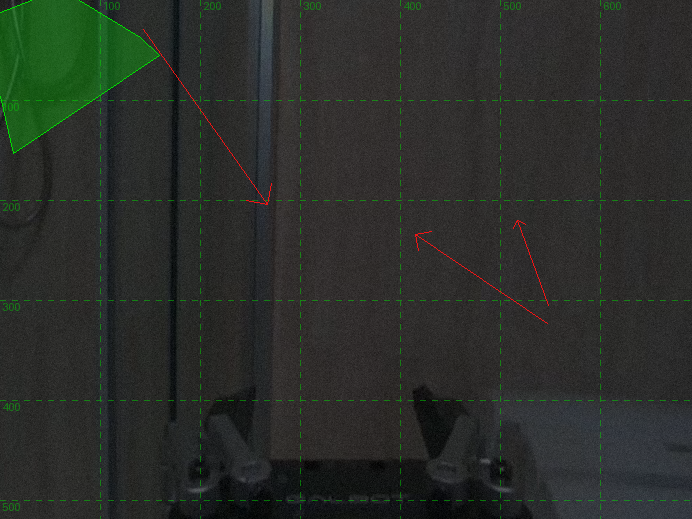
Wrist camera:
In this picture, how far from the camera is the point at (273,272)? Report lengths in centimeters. 85.9 cm
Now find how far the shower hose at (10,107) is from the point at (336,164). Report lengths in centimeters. 63.6 cm
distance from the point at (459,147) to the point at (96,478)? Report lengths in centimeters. 84.0 cm
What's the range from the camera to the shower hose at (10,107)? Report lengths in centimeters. 83.1 cm
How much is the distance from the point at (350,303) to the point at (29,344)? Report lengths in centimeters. 64.8 cm
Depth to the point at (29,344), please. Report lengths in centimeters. 86.5 cm
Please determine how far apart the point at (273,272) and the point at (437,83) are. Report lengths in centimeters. 39.8 cm
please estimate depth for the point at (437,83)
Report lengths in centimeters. 82.3 cm
